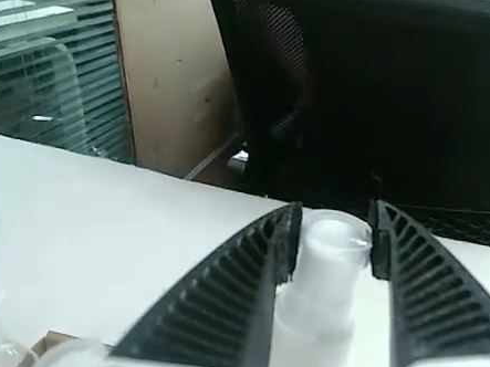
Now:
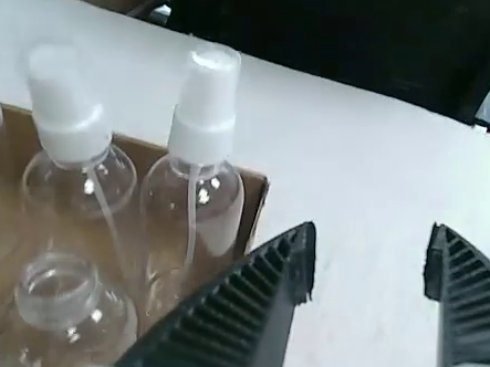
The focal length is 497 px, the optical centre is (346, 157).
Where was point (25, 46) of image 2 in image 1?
[101, 227]
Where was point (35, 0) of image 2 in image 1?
[115, 174]
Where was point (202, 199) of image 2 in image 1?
out of view
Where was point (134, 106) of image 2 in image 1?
hidden
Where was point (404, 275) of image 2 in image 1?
out of view
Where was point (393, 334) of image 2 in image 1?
out of view
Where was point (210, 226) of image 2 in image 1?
out of view
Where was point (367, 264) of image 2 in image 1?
out of view
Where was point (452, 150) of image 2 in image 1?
out of view
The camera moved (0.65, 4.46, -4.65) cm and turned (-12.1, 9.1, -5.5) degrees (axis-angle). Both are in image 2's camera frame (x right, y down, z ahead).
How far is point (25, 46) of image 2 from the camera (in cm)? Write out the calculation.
Match in image 1: (101, 227)
Lens distortion: small
With the camera's turn undone = (101, 227) rotated by (12.1, -9.1, 5.5) degrees = (-7, 93)
Parallax in y = 93 - 46 = 47 px
Pixels from centre = 93 - 157 = -64 px
Depth = (focal length * move down - pixels from centre * move ahead) / parallax = (497 * 4.46 - (-64) * (-4.65)) / 47 = (2216.62 - 297.6) / 47 = 1919.02 / 47 = 40.8 cm
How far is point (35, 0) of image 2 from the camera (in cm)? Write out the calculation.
Match in image 1: (115, 174)
Lens distortion: small
With the camera's turn undone = (115, 174) rotated by (12.1, -9.1, 5.5) degrees = (9, 35)
Parallax in y = 35 - 0 = 35 px
Pixels from centre = 35 - 157 = -122 px
Depth = (focal length * move down - pixels from centre * move ahead) / parallax = (497 * 4.46 - (-122) * (-4.65)) / 35 = (2216.62 - 567.3) / 35 = 1649.32 / 35 = 47.1 cm
